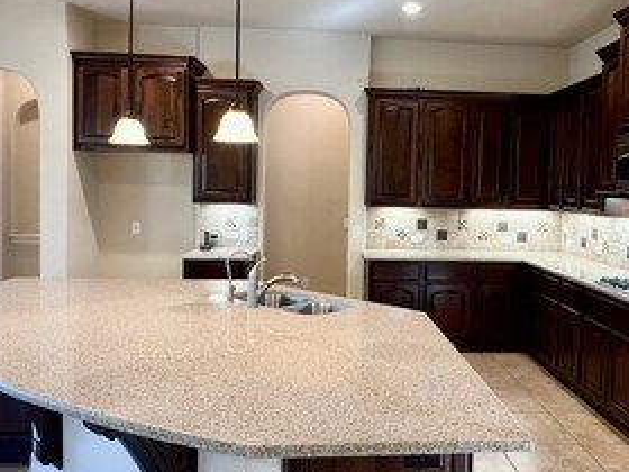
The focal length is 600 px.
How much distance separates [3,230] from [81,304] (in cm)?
474

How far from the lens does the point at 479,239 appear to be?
18.9ft

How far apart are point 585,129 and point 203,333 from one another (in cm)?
363

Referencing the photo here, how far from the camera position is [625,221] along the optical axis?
4654 millimetres

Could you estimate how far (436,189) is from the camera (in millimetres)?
5423

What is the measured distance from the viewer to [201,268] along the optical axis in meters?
5.24

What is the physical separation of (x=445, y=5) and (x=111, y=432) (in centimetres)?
385

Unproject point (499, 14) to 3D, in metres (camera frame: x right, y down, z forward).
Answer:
(1.52, -1.79, 4.67)

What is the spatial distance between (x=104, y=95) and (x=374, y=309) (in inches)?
133

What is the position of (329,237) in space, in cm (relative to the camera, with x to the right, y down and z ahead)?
(22, 1, 724)

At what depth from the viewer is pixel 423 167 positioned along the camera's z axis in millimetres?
5408

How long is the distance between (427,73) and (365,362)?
420cm

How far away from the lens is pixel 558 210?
210 inches

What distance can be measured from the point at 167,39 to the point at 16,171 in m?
3.26

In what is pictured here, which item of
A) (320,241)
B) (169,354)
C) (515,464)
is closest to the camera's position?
(169,354)

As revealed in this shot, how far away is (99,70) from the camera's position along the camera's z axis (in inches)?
203

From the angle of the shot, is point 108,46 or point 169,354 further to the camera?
point 108,46

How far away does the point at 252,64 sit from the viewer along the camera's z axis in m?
5.55

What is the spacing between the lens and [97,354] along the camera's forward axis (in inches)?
85.0

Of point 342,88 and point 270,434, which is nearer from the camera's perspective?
point 270,434

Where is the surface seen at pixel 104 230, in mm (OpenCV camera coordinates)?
(-1901, -61, 5805)

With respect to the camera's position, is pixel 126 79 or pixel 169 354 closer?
pixel 169 354

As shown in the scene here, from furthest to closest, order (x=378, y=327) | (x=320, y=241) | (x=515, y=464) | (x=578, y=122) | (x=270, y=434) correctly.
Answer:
(x=320, y=241) → (x=578, y=122) → (x=515, y=464) → (x=378, y=327) → (x=270, y=434)
